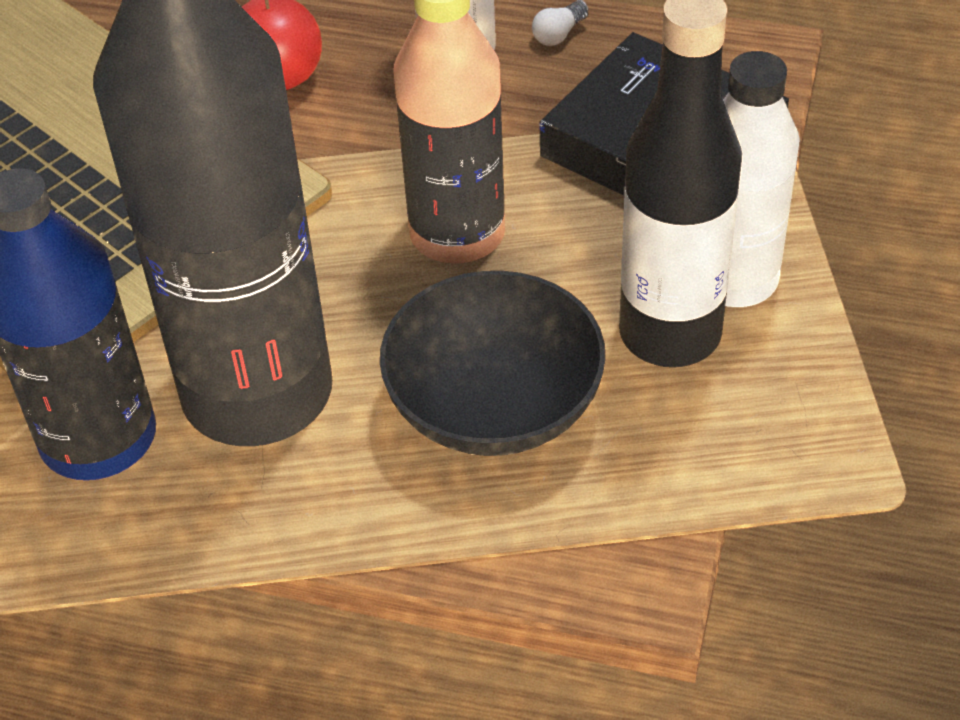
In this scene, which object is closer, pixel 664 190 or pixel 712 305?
pixel 664 190

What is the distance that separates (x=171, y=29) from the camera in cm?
73.5

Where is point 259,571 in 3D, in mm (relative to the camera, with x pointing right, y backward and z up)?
(-116, -876, -111)

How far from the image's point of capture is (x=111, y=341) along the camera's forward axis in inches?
33.77

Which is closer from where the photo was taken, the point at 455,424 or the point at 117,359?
the point at 117,359

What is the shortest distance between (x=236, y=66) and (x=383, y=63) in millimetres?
398

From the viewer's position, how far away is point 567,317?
94.4 centimetres

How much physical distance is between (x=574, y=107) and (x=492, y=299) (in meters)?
0.166

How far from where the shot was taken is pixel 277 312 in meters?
0.859

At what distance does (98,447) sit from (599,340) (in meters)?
0.277

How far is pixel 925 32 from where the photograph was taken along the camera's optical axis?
2.363m

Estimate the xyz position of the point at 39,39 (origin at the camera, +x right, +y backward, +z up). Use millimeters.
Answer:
(-303, -1149, 220)

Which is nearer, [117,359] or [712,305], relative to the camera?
[117,359]

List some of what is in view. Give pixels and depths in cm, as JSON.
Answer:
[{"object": "bottle", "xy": [67, 339], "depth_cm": 83.3}]

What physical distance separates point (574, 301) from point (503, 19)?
1.026 ft

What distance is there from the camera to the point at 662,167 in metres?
0.847

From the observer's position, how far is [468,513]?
895 millimetres

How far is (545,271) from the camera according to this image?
1007mm
